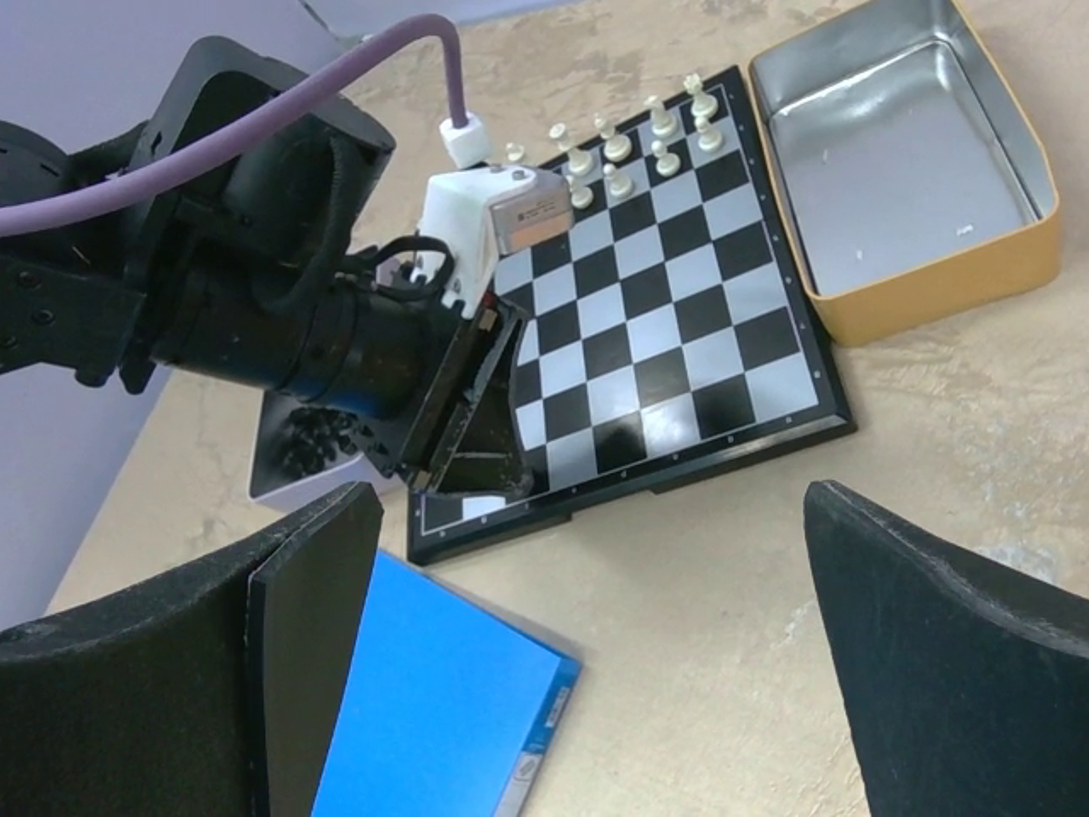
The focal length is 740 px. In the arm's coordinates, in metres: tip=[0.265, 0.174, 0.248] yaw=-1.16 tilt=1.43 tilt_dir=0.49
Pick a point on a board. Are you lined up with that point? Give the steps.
Board: pixel (676, 375)
Spot straight below the gripper: (856, 682)
Offset right in the image ≈ -0.065 m
Offset up in the image ≈ 0.170 m
Image right, in the arm's axes = (cos(yaw), sin(yaw)) = (cos(-1.16), sin(-1.16)) = (0.399, -0.917)
Image up, in the arm's axes = (-sin(yaw), cos(yaw)) = (0.917, 0.399)
Move = offset right × image right + offset up × image up = -0.065 × (0.399, -0.917) + 0.170 × (0.917, 0.399) = (0.130, 0.127) m
New position = tip + move = (0.265, 0.174) + (0.130, 0.127) = (0.395, 0.301) m
Length of the move = √(0.130² + 0.127²) = 0.182 m
Lined up (within 0.02 m)? 0.182 ≥ 0.02, so no
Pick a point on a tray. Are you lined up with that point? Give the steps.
Tray: pixel (906, 152)
Spot straight below the gripper: (856, 682)
Offset right in the image ≈ 0.080 m
Offset up in the image ≈ 0.282 m
Image right, in the arm's axes = (cos(yaw), sin(yaw)) = (cos(-1.16), sin(-1.16)) = (0.399, -0.917)
Image up, in the arm's axes = (-sin(yaw), cos(yaw)) = (0.917, 0.399)
Move = offset right × image right + offset up × image up = 0.080 × (0.399, -0.917) + 0.282 × (0.917, 0.399) = (0.291, 0.039) m
New position = tip + move = (0.265, 0.174) + (0.291, 0.039) = (0.556, 0.213) m
Length of the move = √(0.291² + 0.039²) = 0.294 m
Lined up (within 0.02 m)? 0.294 ≥ 0.02, so no
